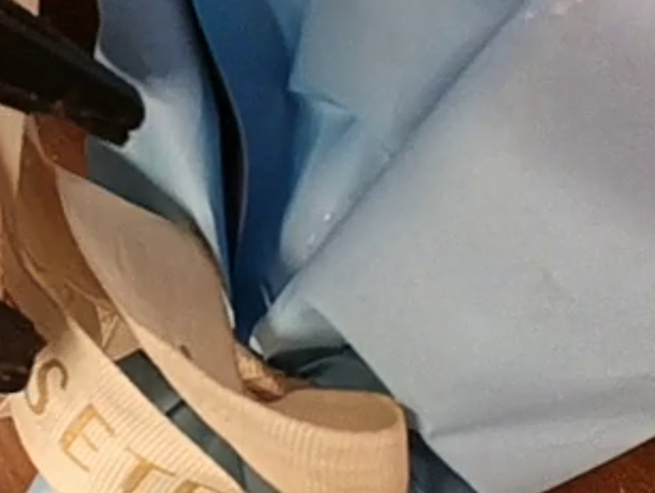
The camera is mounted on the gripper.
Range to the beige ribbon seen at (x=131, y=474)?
approximately 0.101 m

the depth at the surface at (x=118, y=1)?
approximately 0.112 m

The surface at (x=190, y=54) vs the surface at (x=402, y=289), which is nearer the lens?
the surface at (x=402, y=289)

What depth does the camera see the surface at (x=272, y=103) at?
approximately 0.119 m

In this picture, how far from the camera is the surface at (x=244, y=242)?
approximately 0.118 m

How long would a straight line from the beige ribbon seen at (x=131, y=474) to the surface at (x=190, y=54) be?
approximately 0.066 m

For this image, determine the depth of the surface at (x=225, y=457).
approximately 0.099 m

